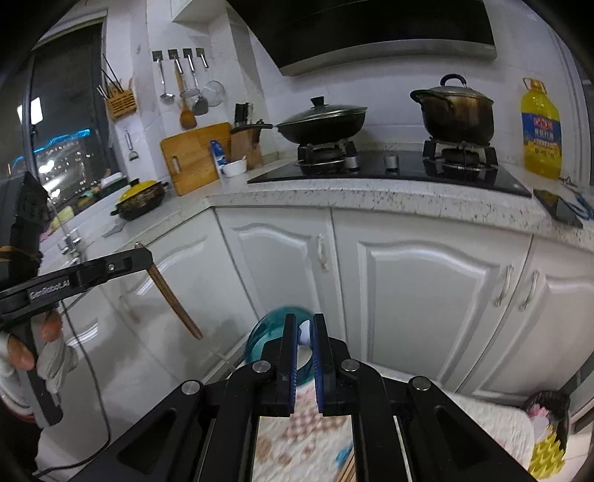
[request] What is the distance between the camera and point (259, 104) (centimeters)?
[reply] ~95.6 cm
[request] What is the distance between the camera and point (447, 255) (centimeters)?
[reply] ~39.3 cm
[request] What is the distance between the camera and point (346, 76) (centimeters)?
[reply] ~71.7 cm
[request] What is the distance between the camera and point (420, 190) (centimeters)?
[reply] ~35.1 cm
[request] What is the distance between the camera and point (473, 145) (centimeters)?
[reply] ~39.4 cm
